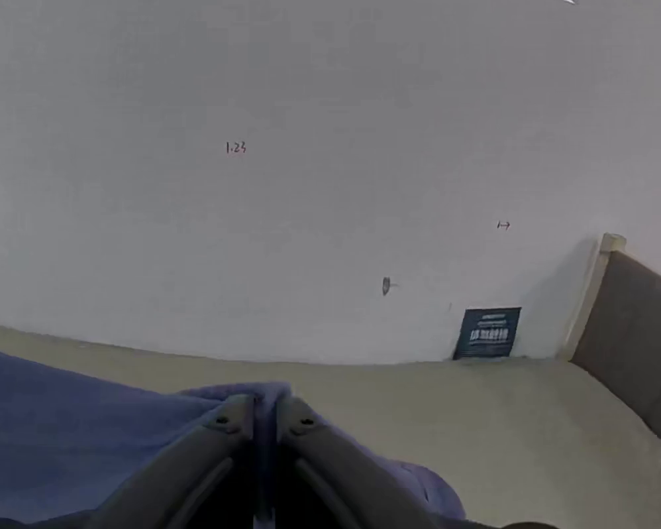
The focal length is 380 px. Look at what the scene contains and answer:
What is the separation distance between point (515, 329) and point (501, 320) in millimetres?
63

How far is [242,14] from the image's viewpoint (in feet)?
1.94

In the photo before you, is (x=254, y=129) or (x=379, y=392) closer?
(x=254, y=129)

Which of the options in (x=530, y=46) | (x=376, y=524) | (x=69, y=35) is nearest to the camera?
(x=376, y=524)

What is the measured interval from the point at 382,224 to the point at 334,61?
34.4 centimetres

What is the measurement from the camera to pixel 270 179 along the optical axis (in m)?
0.72

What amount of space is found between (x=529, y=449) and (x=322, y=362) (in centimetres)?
50.2

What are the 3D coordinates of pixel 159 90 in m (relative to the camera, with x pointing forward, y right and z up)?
(0.622, -0.324, 0.337)

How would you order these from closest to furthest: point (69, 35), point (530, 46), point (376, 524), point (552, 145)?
point (376, 524) < point (69, 35) < point (530, 46) < point (552, 145)

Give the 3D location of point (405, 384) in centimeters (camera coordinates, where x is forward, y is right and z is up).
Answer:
(82.4, 17.3, -27.0)

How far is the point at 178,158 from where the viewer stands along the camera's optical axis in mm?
678

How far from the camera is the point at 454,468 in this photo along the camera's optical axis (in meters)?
0.59

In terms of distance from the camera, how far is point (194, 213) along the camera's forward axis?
724 millimetres

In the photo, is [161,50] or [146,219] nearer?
[161,50]

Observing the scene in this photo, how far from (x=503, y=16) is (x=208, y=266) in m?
0.85

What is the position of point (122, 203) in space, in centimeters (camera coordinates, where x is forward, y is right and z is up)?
(69.4, -43.0, 12.4)

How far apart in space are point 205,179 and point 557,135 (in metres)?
0.81

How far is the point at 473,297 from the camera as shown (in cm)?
89.6

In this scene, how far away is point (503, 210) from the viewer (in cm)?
81.9

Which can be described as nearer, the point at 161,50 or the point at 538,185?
the point at 161,50

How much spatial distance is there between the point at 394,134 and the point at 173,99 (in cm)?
44.2

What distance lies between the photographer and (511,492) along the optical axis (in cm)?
52.9

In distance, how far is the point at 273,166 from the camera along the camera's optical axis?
712 mm
